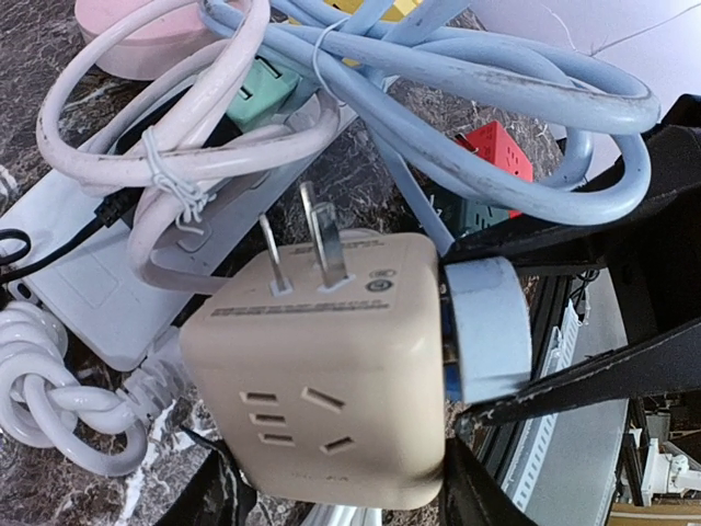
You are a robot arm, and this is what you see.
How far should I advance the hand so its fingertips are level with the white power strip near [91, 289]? Approximately 3.9 cm.
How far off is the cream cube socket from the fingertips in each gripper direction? That's 0.7 cm left, 4.2 cm up and 1.1 cm back.
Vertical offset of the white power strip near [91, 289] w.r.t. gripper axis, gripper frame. Estimate: 3.1 cm up.
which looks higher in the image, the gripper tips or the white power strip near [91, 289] The white power strip near [91, 289] is higher in the image.
